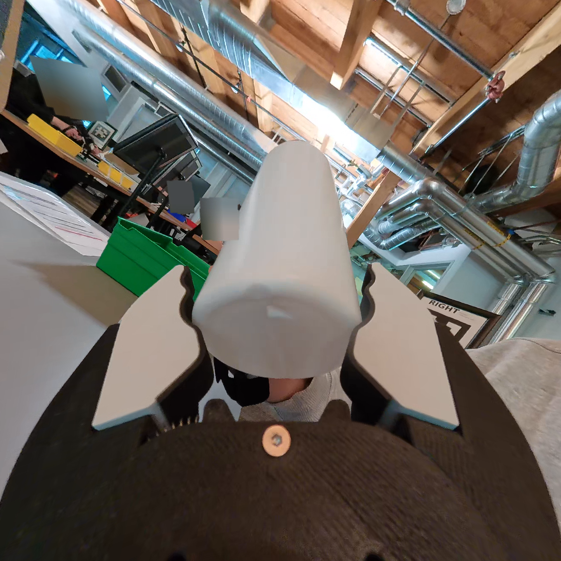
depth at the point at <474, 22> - 187cm
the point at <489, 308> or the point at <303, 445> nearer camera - the point at <303, 445>
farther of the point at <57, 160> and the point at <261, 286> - the point at <57, 160>
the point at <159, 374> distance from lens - 7cm
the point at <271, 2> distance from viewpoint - 273cm
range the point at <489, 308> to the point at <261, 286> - 365cm
